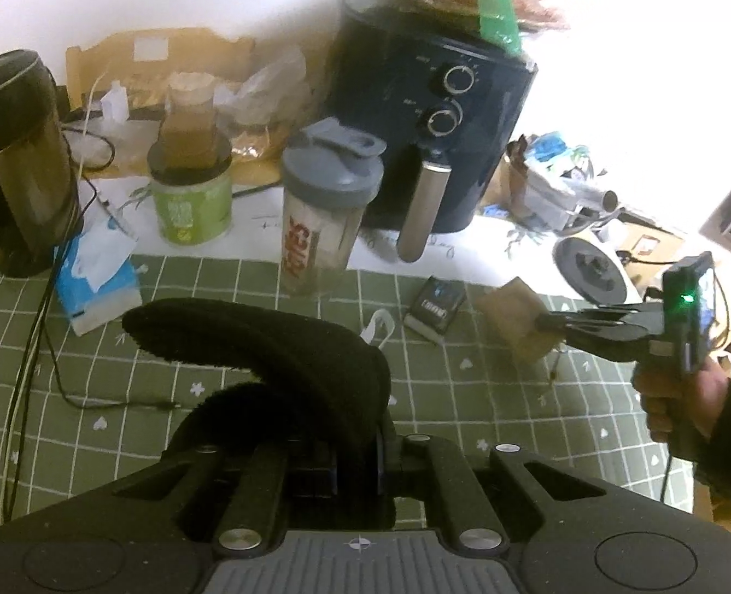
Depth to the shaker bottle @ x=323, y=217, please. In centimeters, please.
Maybe 34.9 centimeters.
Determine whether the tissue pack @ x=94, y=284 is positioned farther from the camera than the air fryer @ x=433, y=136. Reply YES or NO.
NO
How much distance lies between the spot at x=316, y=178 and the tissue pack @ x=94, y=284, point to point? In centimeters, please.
Roughly 25.9 centimeters.
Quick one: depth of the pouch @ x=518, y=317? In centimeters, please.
That's 42.3 centimeters.
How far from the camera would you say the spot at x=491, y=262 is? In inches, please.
Looks like 22.5 inches.
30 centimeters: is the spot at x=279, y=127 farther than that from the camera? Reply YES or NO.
YES
